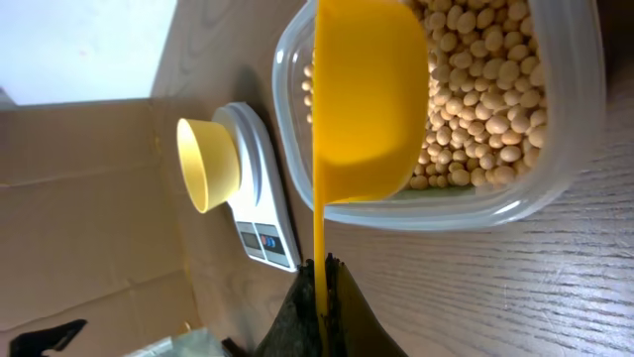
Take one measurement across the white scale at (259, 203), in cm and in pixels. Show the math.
Physical span ≈ 21.7 cm
Edge pixels: (233, 103), (272, 266)
Apparent span = √((272 − 233)² + (266 − 103)²) = 168 px
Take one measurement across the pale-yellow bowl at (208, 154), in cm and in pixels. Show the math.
Physical span ≈ 10.0 cm
Edge pixels: (201, 121), (218, 205)
Apparent span = √((218 − 201)² + (205 − 121)²) = 86 px
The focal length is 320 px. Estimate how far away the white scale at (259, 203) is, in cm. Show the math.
Distance from the camera = focal length × physical span / apparent span = 320 × 21.7 / 168 = 41.3 cm
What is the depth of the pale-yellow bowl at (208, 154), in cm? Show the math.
Distance from the camera = focal length × physical span / apparent span = 320 × 10.0 / 86 = 37.2 cm
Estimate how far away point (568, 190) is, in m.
0.150
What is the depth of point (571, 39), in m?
0.085
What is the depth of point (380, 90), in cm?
9.3
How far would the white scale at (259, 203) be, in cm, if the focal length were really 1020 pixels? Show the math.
Distance from the camera = focal length × physical span / apparent span = 1020 × 21.7 / 168 = 131.8 cm
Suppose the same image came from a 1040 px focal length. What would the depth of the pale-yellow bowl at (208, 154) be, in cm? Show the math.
Distance from the camera = focal length × physical span / apparent span = 1040 × 10.0 / 86 = 120.9 cm
